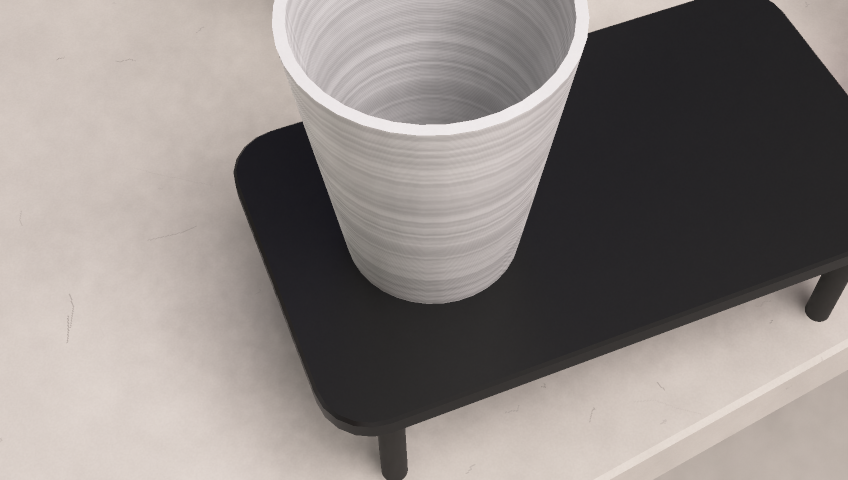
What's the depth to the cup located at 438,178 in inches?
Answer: 10.7
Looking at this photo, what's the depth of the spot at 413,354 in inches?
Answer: 12.9
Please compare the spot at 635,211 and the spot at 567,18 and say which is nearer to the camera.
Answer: spot at 567,18
